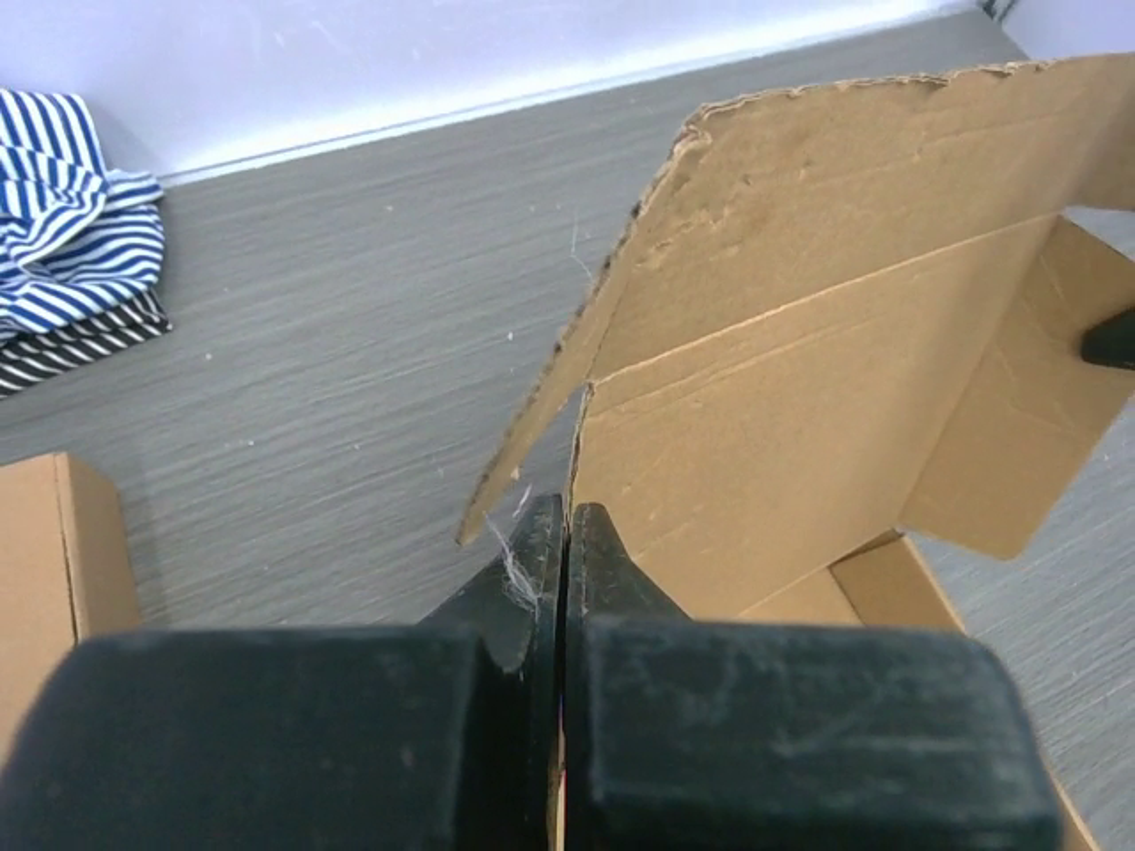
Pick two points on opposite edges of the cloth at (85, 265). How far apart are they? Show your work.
Actual size: about 16.8 cm
Opposite edges: (85, 107), (85, 362)
Size in the image = 362 - 107 = 255 px
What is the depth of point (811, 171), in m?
0.149
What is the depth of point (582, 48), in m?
0.602
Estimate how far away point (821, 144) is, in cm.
14.5
